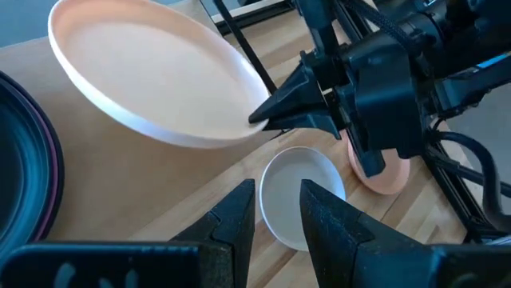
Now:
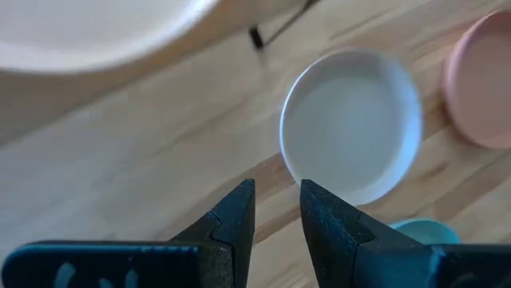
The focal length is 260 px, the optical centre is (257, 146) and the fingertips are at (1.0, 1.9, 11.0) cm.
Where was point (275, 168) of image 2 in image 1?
[261, 230]
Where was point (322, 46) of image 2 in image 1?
[276, 147]
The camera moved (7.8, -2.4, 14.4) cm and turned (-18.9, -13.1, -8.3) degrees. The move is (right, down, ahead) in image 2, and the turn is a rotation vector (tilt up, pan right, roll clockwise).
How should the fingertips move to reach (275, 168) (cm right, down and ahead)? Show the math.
In image 1: (261, 230)
Lens distortion: small
With the camera's turn undone = (261, 230) rotated by (18.9, 13.1, 8.3) degrees = (314, 146)
Disparity in x = 314 − 275 = 39 px
Pixels from centre = 314 − 257 = 57 px
Depth = (focal length × move right − pixels from centre × move ahead) / disparity = (260 × 7.8 − 57 × 14.4) / 39 = (2028 − 820.8) / 39 = 1207.2 / 39 = 31.0 cm
Right of the camera = (x − centre x) × depth / focal length = (275 − 257) × 31.0 / 260 = 2.1 cm
Down from the camera = (y − centre y) × depth / focal length = (168 − 146) × 31.0 / 260 = 2.6 cm
From the fingertips = (right, down, depth) − fingertips = (2.1, 2.6, 31.0) − (1.0, 1.9, 11.0) = (1.1, 0.7, 20.0) cm
Would closing now pinch that exact spot? no
